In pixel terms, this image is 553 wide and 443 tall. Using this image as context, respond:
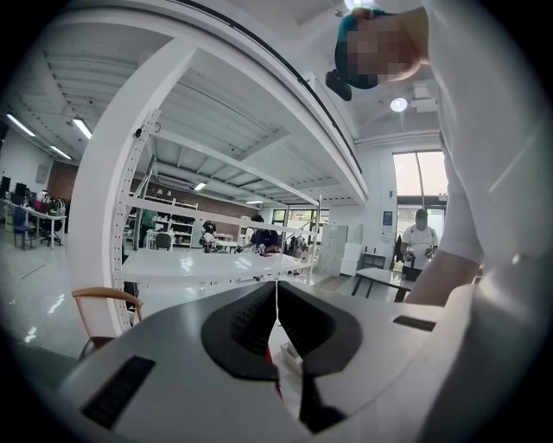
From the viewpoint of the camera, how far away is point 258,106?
1.119 metres

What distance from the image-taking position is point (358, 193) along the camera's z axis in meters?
3.135

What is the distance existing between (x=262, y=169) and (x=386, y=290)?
15.446ft

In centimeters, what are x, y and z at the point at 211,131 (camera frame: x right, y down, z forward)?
(-109.8, -150.4, 186.3)

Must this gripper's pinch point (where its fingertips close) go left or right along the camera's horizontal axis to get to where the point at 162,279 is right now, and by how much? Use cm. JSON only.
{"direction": "left", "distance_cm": 68.7}

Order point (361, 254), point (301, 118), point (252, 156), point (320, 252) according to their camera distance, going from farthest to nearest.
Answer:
point (320, 252), point (361, 254), point (252, 156), point (301, 118)

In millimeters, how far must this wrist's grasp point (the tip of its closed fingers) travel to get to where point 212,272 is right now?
950

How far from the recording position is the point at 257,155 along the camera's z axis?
2217 mm

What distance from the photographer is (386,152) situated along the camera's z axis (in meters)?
3.600

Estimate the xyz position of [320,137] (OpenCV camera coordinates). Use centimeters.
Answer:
(63.2, -114.6, 158.6)

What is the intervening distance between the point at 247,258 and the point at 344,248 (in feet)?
11.623

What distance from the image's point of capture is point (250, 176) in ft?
3.816

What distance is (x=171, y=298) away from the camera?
3.016 feet

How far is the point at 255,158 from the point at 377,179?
4127mm

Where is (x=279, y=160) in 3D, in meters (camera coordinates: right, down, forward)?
(0.089, -1.280, 2.681)

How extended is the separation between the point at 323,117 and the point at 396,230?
13.032ft

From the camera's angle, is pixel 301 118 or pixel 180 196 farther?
pixel 180 196

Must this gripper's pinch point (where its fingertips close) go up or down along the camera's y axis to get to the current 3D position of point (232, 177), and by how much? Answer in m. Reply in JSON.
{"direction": "up", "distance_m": 0.480}

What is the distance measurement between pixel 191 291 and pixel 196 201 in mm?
3641

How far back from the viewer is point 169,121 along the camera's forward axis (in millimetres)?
1491

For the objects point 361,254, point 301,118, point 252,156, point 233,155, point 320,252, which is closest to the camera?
point 301,118

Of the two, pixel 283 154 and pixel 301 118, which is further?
pixel 283 154

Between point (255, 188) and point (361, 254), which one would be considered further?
point (361, 254)

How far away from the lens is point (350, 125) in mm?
3543

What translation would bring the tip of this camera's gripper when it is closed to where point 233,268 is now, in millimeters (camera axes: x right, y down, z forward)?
(-366, 368, 946)

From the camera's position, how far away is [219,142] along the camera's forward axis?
2.163 m

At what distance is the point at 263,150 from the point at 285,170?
1199 millimetres
